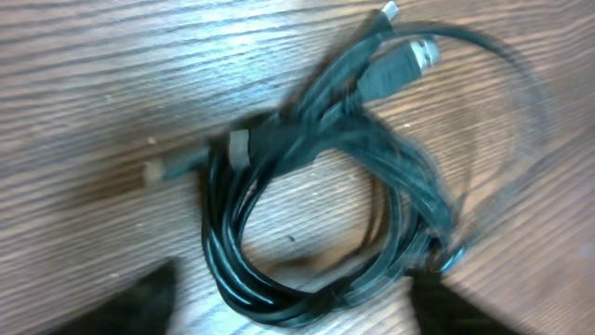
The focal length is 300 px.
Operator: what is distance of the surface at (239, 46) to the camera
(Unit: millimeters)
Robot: 135mm
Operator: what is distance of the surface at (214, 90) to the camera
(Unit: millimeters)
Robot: 135mm
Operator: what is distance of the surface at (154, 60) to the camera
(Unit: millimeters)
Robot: 126mm
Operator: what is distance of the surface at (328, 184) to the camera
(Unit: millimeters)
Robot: 158mm
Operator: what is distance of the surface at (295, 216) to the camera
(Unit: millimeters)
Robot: 155mm
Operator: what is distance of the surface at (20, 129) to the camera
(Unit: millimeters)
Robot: 115mm
